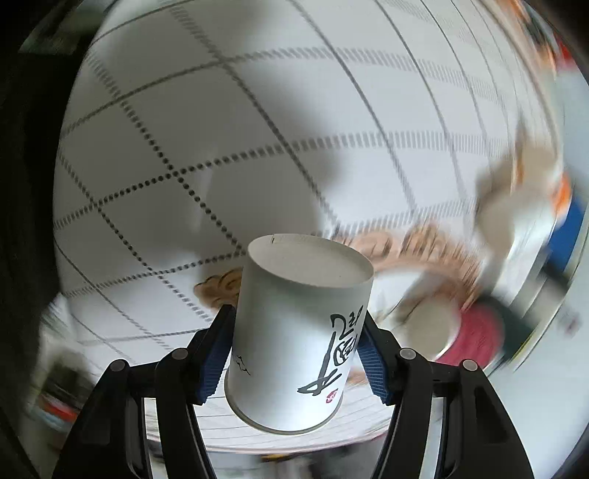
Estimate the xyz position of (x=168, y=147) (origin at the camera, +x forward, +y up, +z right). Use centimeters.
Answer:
(9.6, 5.3, -6.4)

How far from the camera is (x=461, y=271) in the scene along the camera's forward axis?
0.185 metres

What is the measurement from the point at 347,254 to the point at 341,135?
0.066 metres

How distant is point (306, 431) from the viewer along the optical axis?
0.092 m

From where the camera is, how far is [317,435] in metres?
0.333

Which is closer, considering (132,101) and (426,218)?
(132,101)

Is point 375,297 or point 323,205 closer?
point 323,205

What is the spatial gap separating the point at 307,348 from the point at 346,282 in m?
0.027

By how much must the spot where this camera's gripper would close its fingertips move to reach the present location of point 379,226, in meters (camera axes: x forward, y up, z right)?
(0.012, 0.053, 0.056)

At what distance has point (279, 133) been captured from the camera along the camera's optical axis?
105 mm

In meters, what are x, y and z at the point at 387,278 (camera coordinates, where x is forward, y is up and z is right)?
(0.164, -0.021, 0.073)

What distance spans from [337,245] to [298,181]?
0.138 feet

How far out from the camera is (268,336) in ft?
0.251

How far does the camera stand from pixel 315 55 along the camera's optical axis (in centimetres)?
8.7

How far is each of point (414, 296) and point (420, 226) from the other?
71 mm

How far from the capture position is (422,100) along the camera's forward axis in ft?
0.345

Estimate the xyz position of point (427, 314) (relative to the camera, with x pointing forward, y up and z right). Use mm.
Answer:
(193, -64, 136)

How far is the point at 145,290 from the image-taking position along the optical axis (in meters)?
0.129

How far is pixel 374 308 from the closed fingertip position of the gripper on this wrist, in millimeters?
83

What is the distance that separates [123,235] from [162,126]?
68 mm

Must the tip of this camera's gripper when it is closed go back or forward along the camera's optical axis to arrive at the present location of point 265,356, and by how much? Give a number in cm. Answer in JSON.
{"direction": "back", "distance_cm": 5.0}

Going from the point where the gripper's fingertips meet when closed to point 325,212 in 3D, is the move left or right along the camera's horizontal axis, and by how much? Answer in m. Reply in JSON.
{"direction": "right", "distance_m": 0.018}

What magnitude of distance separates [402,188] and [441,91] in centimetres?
8.3

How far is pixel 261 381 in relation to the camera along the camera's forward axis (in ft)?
0.269

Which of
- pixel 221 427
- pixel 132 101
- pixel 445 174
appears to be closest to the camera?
pixel 132 101

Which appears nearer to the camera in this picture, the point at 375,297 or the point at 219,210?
the point at 219,210

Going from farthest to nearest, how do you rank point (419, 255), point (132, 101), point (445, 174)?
point (419, 255)
point (445, 174)
point (132, 101)
